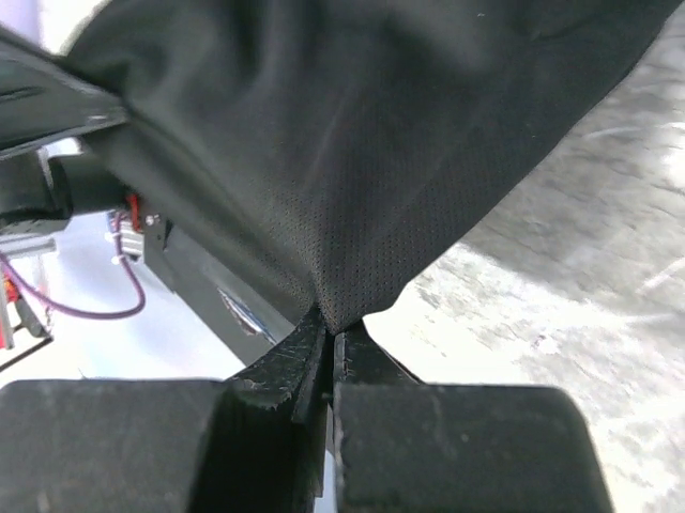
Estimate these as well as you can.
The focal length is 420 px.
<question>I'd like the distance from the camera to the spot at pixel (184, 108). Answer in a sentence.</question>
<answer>The distance between the lens and the spot at pixel (184, 108) is 18.8 centimetres.</answer>
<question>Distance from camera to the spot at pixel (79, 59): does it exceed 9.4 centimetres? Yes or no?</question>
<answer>yes</answer>
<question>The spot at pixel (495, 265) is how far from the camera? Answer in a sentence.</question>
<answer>Measured from the camera, the spot at pixel (495, 265) is 21.9 centimetres away.</answer>
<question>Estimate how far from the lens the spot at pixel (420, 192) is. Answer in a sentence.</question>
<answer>The camera sees the spot at pixel (420, 192) at a depth of 14.4 centimetres.</answer>
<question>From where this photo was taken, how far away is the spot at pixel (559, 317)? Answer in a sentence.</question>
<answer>Relative to the camera, the spot at pixel (559, 317) sits at a depth of 20.4 centimetres.</answer>
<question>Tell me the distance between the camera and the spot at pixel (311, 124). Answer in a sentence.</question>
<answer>The z-distance from the camera to the spot at pixel (311, 124) is 17.4 centimetres.</answer>
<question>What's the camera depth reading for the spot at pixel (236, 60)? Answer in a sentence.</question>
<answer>Relative to the camera, the spot at pixel (236, 60) sits at a depth of 20.4 centimetres.</answer>
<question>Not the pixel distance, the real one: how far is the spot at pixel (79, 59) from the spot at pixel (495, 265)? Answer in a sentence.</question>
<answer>Measured point to point, the spot at pixel (79, 59) and the spot at pixel (495, 265) are 23.2 centimetres apart.</answer>
